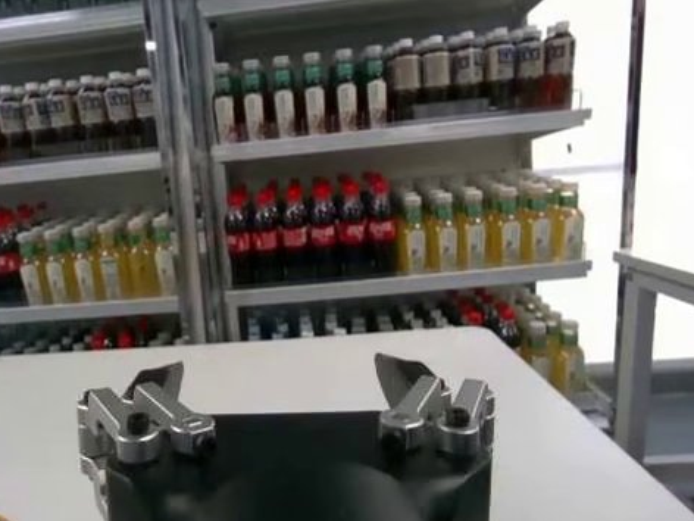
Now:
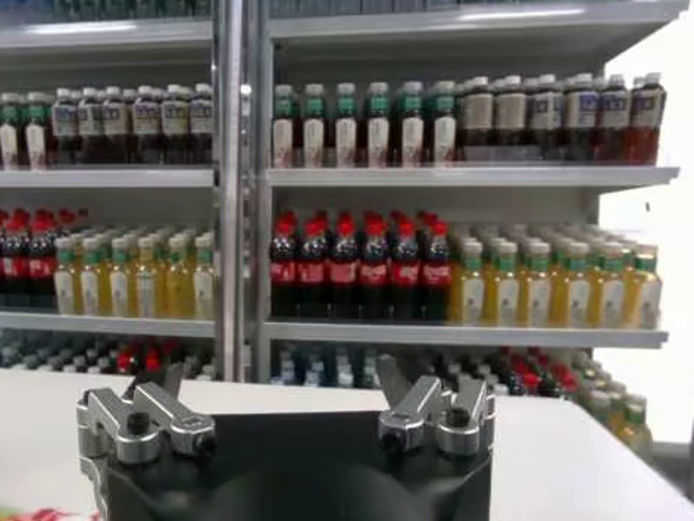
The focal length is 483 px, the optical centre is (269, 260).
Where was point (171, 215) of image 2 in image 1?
[126, 200]
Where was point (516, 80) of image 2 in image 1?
[439, 39]
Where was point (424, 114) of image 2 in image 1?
[356, 79]
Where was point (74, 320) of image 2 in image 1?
[44, 310]
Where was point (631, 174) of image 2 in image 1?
[550, 119]
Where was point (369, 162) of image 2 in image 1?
[310, 130]
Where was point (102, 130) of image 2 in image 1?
[49, 123]
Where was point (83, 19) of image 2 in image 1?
[15, 13]
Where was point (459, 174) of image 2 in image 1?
[394, 133]
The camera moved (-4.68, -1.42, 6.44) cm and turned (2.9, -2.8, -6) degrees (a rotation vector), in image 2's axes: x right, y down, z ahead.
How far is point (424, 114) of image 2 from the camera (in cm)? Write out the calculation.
Same point in image 1: (356, 79)
Lens distortion: small
Without the rotation = (356, 79) rotated by (-2.9, 2.8, 6) degrees = (396, 116)
Parallax in x = 396 - 424 = -28 px
Pixels from centre = 396 - 269 = 127 px
Depth = (focal length · move right - pixels from centre · move ahead) / parallax = (483 · (-4.68) - 127 · 6.44) / (-28) = (-2260.44 - 817.88) / (-28) = -3078.32 / (-28) = 109.9 cm
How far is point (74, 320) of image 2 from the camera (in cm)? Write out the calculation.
Same point in image 1: (44, 310)
Lens distortion: small
Without the rotation = (44, 310) rotated by (-2.9, 2.8, 6) degrees = (66, 311)
Parallax in y = 311 - 320 = -9 px, too small to triangulate
Depth by eye ≈ 118.6 cm
